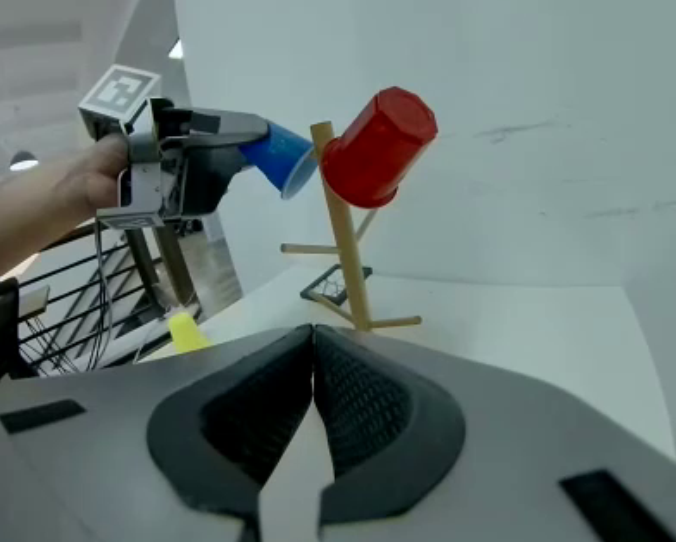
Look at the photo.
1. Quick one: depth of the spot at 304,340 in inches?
Its depth is about 4.3 inches.
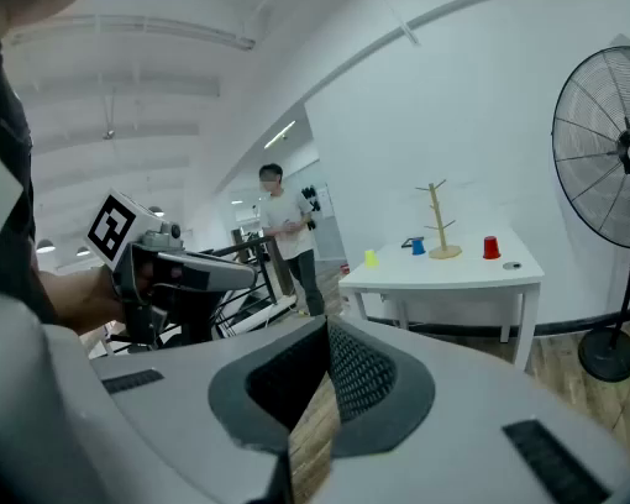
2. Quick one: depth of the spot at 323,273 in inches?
Its depth is about 147.6 inches.
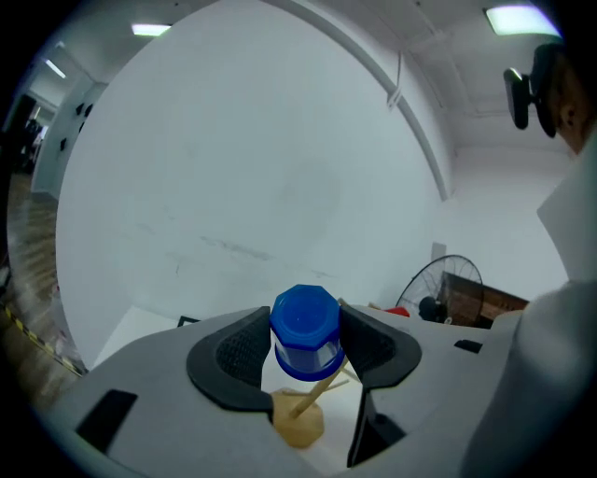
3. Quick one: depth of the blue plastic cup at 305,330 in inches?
Its depth is about 3.1 inches.
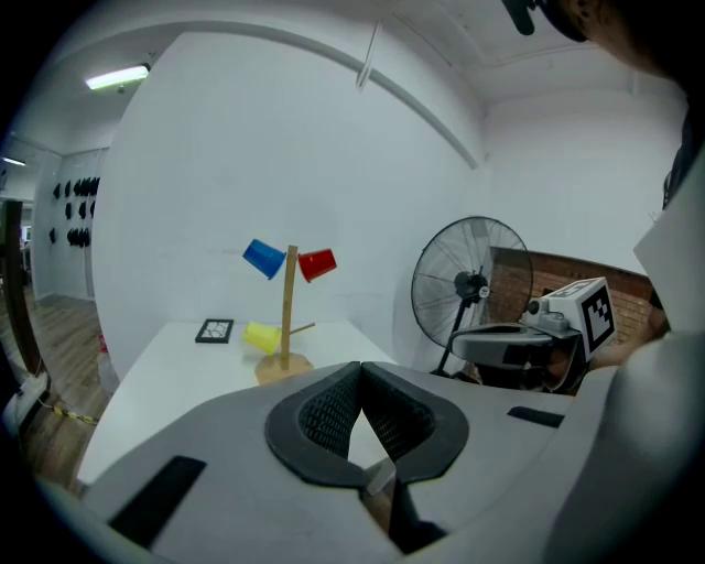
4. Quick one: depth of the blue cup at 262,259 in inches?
Its depth is about 12.3 inches.
